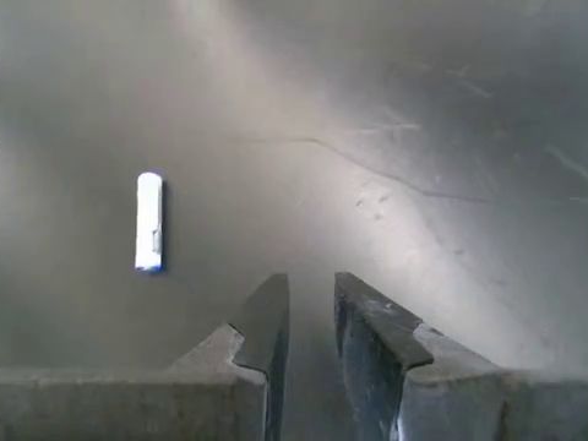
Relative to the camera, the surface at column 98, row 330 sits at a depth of 16.9 centimetres.
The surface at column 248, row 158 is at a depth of 18.5 centimetres.
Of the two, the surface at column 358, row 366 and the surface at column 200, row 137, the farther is the surface at column 200, row 137.
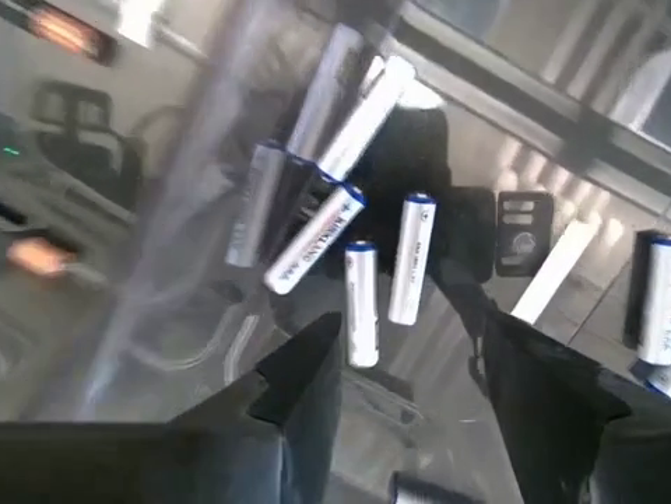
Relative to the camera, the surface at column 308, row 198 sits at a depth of 15.5 centimetres.
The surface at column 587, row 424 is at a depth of 6.3 centimetres.
